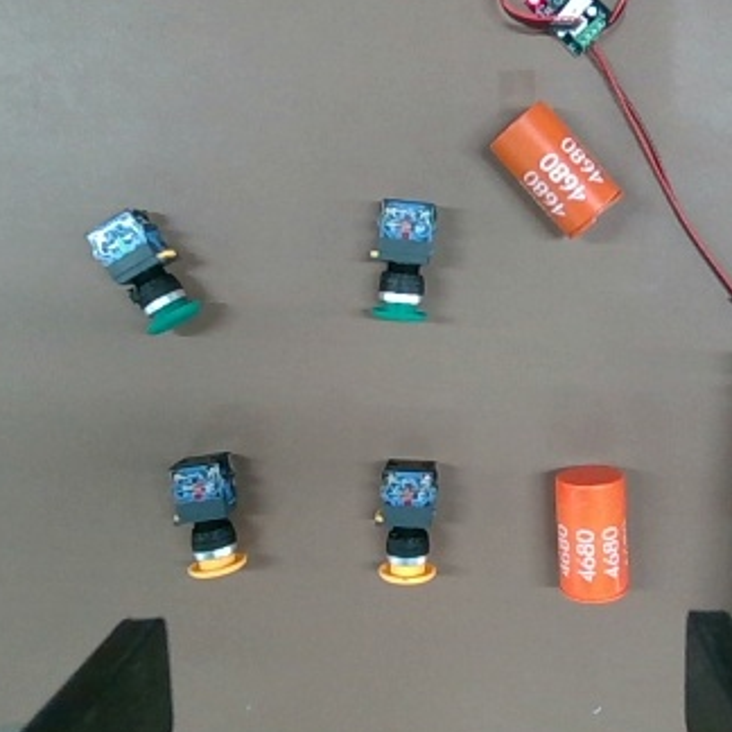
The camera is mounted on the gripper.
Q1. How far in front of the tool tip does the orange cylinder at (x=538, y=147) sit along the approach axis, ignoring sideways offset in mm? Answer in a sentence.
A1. The approach-axis offset between the TCP and the orange cylinder at (x=538, y=147) is 386 millimetres.

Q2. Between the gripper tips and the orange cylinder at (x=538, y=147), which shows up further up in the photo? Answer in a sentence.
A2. In the photo, the orange cylinder at (x=538, y=147) appears further up.

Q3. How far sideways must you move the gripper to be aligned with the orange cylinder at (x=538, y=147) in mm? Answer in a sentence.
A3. Relative to the jaws, the side-to-side position of the orange cylinder at (x=538, y=147) is 41 millimetres right.

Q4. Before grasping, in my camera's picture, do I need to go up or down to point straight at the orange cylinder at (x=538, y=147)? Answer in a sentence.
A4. To point right at the orange cylinder at (x=538, y=147), the image-frame shift for the gripper is up.

